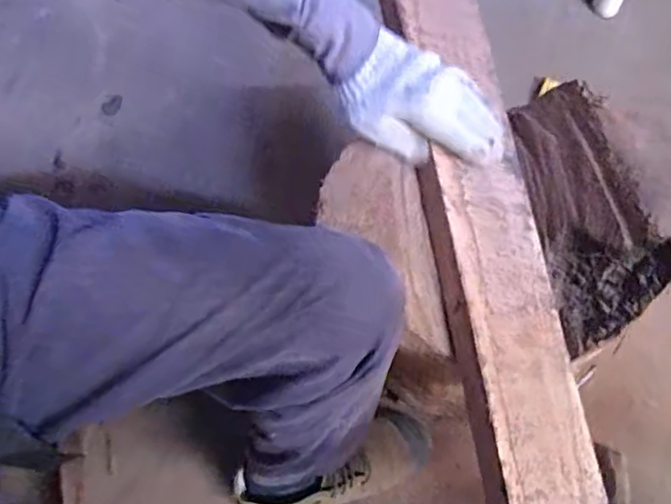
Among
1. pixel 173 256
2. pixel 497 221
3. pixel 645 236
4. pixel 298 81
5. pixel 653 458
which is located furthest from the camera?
pixel 298 81

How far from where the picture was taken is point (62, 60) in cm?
110.2

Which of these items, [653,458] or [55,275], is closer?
[55,275]

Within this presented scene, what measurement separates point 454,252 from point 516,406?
152 mm

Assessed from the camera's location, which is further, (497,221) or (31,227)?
(497,221)

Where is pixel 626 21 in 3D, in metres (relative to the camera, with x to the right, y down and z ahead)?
(0.576, -0.453, 1.077)

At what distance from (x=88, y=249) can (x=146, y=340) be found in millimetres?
75

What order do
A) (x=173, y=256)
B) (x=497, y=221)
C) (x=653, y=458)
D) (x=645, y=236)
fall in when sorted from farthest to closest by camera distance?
(x=653, y=458), (x=497, y=221), (x=645, y=236), (x=173, y=256)

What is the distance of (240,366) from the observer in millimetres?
409

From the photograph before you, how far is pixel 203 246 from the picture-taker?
0.421 m

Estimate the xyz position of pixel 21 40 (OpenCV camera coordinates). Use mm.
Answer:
(-521, -355, 1085)

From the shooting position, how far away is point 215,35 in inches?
42.43

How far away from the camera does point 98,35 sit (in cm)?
109.1

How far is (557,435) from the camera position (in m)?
0.481

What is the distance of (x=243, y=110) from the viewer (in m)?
1.129

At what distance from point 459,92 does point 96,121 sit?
31.37 inches

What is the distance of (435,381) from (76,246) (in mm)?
414

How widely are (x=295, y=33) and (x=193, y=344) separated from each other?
0.930 feet

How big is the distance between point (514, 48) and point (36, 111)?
94.0 cm

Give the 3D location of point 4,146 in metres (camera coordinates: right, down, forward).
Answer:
(-0.567, -0.180, 1.112)

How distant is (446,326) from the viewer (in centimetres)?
51.8

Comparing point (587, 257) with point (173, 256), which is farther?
point (587, 257)

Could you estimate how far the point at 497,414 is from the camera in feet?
1.545
